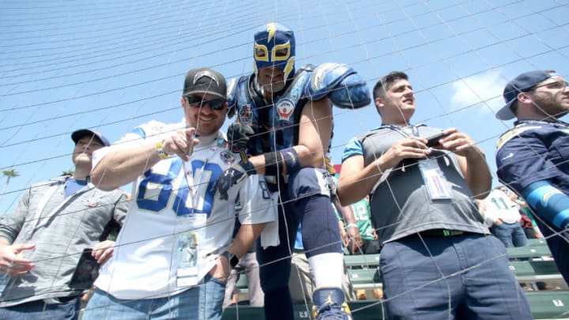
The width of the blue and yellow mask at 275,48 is 0.17 m.
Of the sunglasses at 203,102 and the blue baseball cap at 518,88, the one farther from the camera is the blue baseball cap.
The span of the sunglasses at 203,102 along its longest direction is 0.14 m.
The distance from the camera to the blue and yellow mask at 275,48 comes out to 1.44 m.
